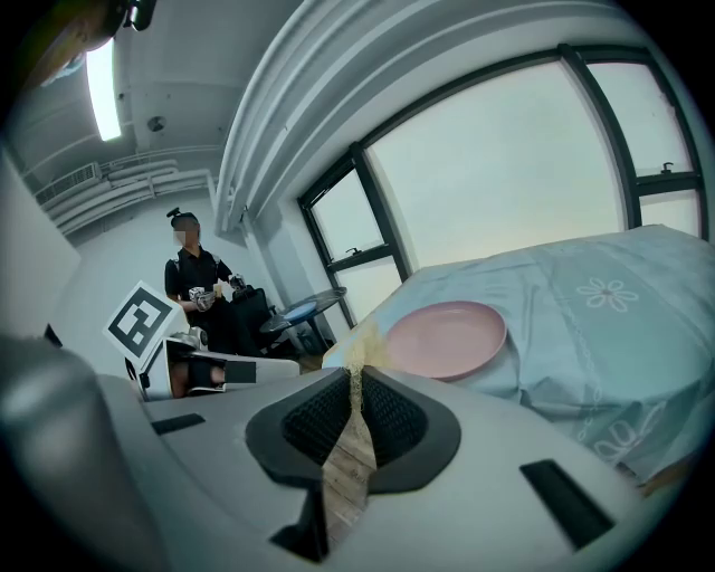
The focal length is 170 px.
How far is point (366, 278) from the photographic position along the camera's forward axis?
5.348ft

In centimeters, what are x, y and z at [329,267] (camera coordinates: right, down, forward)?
(-31.5, -18.7, 186.5)

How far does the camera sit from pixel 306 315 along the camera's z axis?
1054 millimetres

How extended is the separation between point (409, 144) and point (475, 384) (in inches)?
52.83

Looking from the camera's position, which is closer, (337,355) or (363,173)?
(337,355)

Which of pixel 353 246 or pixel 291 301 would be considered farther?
pixel 291 301

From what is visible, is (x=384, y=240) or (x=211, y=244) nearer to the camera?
(x=384, y=240)

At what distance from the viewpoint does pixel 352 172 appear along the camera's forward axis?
1264mm

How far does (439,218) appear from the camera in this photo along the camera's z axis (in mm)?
1038

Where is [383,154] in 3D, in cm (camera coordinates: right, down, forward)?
(19.9, -97.1, 107.4)

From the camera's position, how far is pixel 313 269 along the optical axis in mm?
1765

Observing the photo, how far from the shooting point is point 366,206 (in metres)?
1.332

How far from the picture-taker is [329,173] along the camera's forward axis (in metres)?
1.365

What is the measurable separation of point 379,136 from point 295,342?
2.387m

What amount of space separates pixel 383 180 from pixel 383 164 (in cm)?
12.0

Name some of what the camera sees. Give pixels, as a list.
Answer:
- sponge (359, 349)

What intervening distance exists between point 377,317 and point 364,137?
1316 millimetres

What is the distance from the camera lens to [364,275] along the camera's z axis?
163.0 centimetres
